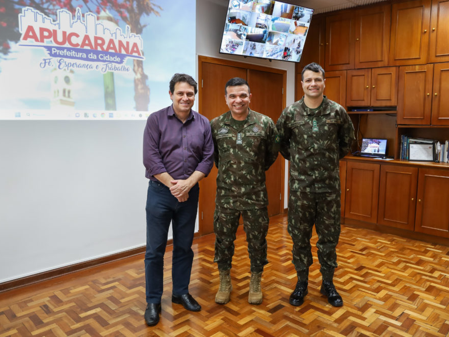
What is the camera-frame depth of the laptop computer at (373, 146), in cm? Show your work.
Edges: (361, 147), (386, 147)
Physical span across the line of sight ≈ 32.4 cm
Span in pixels = 386 − 361 = 25 px
Focal length ≈ 360 px
Distance = focal length × physical span / span in pixels = 360 × 32.4 / 25 = 466.6 cm
